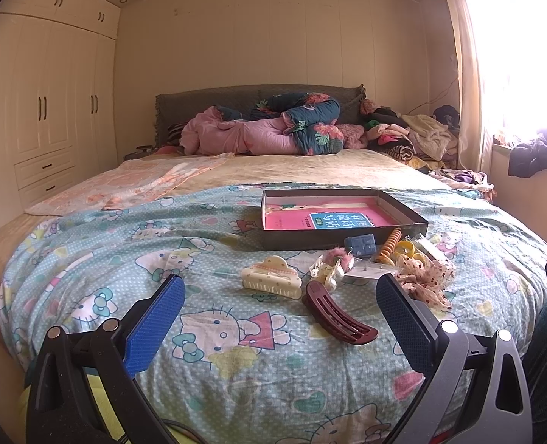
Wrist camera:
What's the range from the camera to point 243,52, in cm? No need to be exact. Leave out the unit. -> 200
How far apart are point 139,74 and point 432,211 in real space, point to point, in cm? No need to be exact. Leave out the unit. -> 305
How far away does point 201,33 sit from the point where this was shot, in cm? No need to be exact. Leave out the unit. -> 188
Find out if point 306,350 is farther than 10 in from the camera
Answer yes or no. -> no
